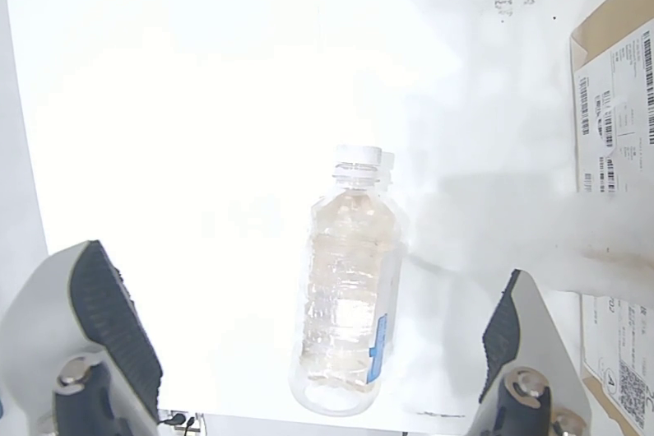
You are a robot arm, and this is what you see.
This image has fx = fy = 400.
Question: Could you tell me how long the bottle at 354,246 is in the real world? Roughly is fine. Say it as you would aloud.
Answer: eighteen centimetres

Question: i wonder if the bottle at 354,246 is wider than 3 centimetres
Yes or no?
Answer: yes

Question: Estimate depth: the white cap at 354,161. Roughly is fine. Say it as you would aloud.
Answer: twenty-four centimetres

